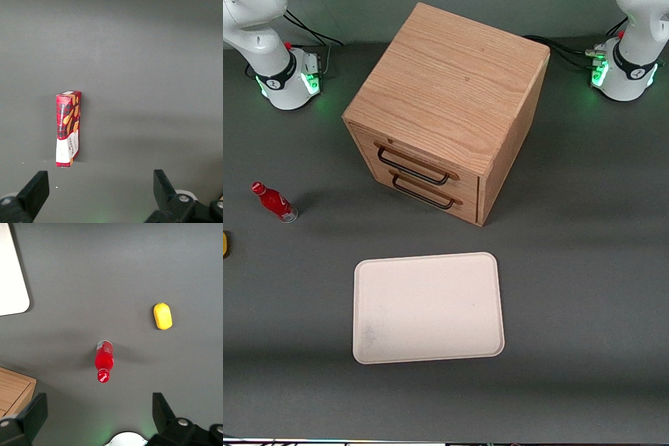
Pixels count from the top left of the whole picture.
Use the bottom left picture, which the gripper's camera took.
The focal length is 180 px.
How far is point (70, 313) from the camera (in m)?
0.56
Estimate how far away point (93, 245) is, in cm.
49.7
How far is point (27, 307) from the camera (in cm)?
54.3
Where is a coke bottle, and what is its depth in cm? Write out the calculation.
Position in the image: (104, 360)
Edges: (94, 361), (114, 361)
Apparent size = 114 − 94 = 20 px
True size ≈ 5.0 cm
Depth = focal length × true size / apparent size = 180 × 5.0 / 20 = 45.0 cm
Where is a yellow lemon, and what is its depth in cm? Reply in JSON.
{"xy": [162, 316], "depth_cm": 51.4}
